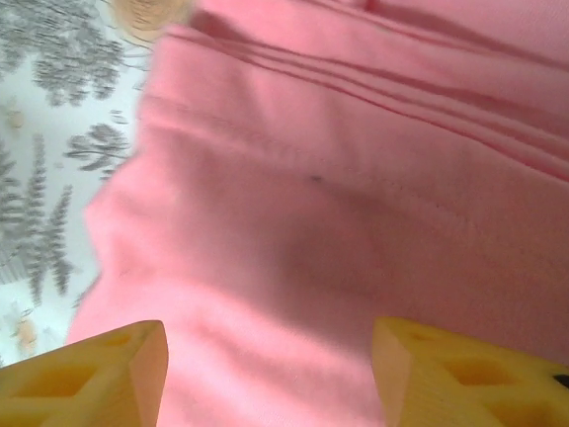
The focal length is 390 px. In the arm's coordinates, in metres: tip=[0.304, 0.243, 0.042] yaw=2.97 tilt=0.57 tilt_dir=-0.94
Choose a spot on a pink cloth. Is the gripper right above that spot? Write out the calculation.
Pink cloth: at (344, 165)
Where the gripper would land: (287, 318)
Offset right in the picture ≈ 0.015 m
Offset up in the picture ≈ 0.041 m
Picture right, in the arm's axes = (cos(yaw), sin(yaw)) = (cos(2.97), sin(2.97)) = (-0.985, 0.171)
Picture up, in the arm's axes = (-sin(yaw), cos(yaw)) = (-0.171, -0.985)
Move = offset right × picture right + offset up × picture up = 0.015 × (-0.985, 0.171) + 0.041 × (-0.171, -0.985) = (-0.022, -0.038) m
Goal = tip + move = (0.304, 0.243) + (-0.022, -0.038) = (0.282, 0.205) m
Length of the move = √((-0.022)² + (-0.038)²) = 0.044 m
Lined up (within 0.02 m)? 0.044 ≥ 0.02, so no
